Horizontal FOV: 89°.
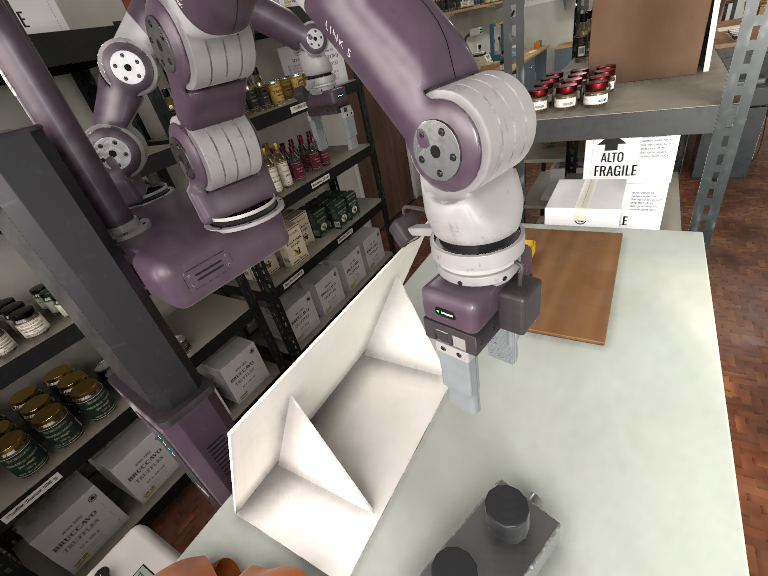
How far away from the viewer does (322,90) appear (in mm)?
875

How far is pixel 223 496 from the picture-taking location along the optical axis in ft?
2.64

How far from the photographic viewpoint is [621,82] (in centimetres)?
110.6

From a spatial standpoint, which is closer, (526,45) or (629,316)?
(629,316)

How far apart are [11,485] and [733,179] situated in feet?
14.01

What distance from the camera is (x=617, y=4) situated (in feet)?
3.35

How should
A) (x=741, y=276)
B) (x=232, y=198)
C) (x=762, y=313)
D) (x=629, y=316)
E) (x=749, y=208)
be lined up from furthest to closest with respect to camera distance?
1. (x=749, y=208)
2. (x=741, y=276)
3. (x=762, y=313)
4. (x=629, y=316)
5. (x=232, y=198)

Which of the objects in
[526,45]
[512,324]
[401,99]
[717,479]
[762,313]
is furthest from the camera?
[526,45]

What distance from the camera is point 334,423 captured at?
642mm

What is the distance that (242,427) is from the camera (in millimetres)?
346

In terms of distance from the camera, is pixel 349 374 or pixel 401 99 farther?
pixel 349 374

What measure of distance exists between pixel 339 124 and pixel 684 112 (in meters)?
2.21

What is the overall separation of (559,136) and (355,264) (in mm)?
1607

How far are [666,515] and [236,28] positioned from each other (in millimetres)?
706

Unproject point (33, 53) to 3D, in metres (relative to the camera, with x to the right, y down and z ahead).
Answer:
(-0.470, -0.314, 0.520)

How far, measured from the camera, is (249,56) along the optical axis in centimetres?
44.3

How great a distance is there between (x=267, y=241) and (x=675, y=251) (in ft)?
2.82

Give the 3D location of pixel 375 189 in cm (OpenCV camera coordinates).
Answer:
(-7.0, -80.6, 317.4)

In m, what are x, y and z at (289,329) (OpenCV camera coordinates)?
(-0.469, 0.206, 1.926)

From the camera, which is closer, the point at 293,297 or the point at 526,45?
the point at 293,297

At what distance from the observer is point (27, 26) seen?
3.450 feet

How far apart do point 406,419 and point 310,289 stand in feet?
5.32

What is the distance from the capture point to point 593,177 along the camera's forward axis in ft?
4.49
